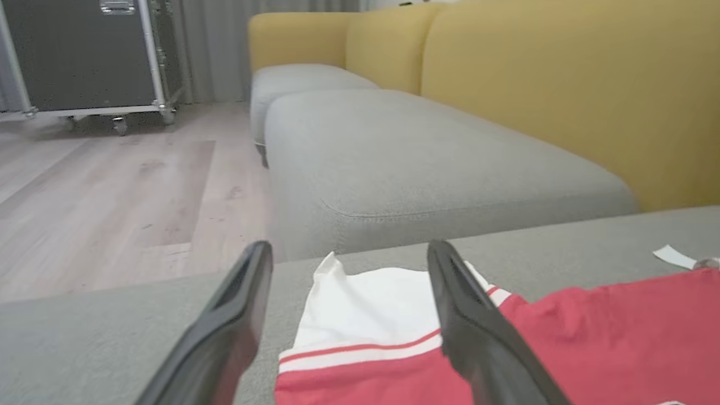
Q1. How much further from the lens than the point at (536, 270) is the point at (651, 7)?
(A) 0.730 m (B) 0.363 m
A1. B

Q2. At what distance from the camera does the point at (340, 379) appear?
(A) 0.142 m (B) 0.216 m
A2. B

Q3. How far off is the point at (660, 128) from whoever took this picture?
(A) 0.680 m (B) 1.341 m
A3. A

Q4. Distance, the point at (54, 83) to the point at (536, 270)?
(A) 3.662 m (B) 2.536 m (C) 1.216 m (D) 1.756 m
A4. B

